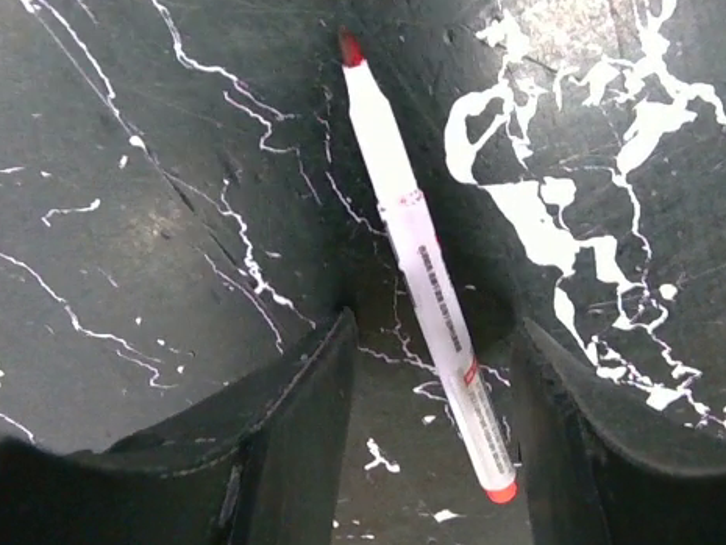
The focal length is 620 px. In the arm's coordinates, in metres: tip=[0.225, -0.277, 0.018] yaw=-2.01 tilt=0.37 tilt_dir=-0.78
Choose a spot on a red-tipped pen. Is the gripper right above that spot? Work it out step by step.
Red-tipped pen: at (352, 55)
Spot straight below the gripper: (429, 323)
Offset right in the image: about -0.014 m
Offset up in the image: about 0.065 m
Image right, in the arm's axes = (cos(yaw), sin(yaw)) = (cos(-2.01), sin(-2.01)) = (-0.425, -0.905)
Image up, in the arm's axes = (-sin(yaw), cos(yaw)) = (0.905, -0.425)
Move = offset right * image right + offset up * image up = -0.014 * (-0.425, -0.905) + 0.065 * (0.905, -0.425) = (0.065, -0.015) m
Goal = tip + move = (0.225, -0.277) + (0.065, -0.015) = (0.290, -0.292) m
Distance to move = sqrt(0.065^2 + (-0.015)^2) = 0.067 m
Lined up (within 0.02 m)? 0.067 >= 0.02, so no
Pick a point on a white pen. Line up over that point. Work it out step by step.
White pen: at (405, 211)
Spot straight below the gripper: (429, 323)
Offset right in the image: about -0.006 m
Offset up in the image: about 0.034 m
Image right, in the arm's axes = (cos(yaw), sin(yaw)) = (cos(-2.01), sin(-2.01)) = (-0.425, -0.905)
Image up, in the arm's axes = (-sin(yaw), cos(yaw)) = (0.905, -0.425)
Move = offset right * image right + offset up * image up = -0.006 * (-0.425, -0.905) + 0.034 * (0.905, -0.425) = (0.033, -0.009) m
Goal = tip + move = (0.225, -0.277) + (0.033, -0.009) = (0.258, -0.286) m
Distance to move = sqrt(0.033^2 + (-0.009)^2) = 0.034 m
Lined up to begin with (within 0.02 m)? 0.034 >= 0.02, so no
